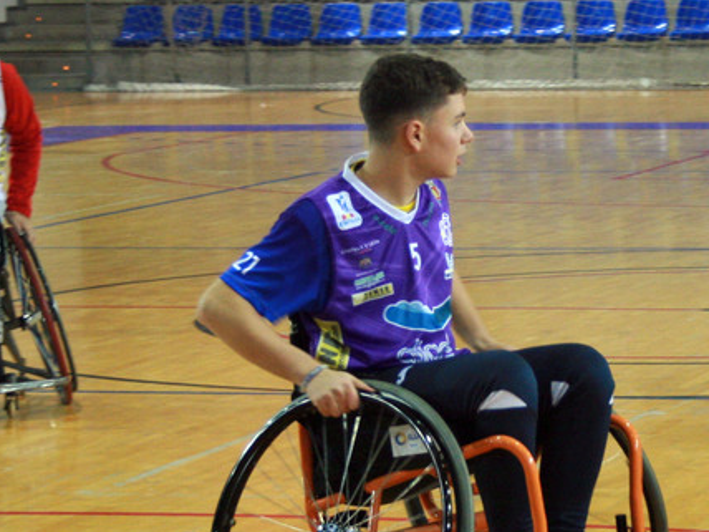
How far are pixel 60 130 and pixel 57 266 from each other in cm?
791

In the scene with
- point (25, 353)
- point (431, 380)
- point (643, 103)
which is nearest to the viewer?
point (431, 380)

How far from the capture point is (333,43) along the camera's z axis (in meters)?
20.9

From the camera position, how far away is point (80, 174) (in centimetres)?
1349

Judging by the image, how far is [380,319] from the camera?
3714 mm

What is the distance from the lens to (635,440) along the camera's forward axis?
367 centimetres

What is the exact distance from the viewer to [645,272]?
858cm

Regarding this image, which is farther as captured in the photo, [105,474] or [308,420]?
[105,474]

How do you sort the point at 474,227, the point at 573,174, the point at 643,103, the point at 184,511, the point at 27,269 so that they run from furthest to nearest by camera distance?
the point at 643,103 > the point at 573,174 > the point at 474,227 > the point at 27,269 > the point at 184,511

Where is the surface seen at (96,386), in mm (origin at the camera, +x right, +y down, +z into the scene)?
(-784, 369, 6631)

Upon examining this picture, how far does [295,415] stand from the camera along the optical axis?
3529 mm

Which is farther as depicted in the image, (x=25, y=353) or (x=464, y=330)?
(x=25, y=353)

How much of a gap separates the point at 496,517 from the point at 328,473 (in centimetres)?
29

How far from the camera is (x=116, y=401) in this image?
637 centimetres

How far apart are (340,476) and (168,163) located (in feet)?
34.6

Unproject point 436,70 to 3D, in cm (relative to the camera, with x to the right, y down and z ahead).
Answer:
(14, -35, 377)

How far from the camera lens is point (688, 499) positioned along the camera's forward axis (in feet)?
16.2

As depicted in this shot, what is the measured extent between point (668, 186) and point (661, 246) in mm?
2362

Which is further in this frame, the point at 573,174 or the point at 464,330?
the point at 573,174

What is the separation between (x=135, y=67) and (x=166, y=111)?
113 inches

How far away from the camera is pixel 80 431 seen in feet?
19.6

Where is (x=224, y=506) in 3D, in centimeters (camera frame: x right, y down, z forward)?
(-21, 40, 359)

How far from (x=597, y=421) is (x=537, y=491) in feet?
0.58
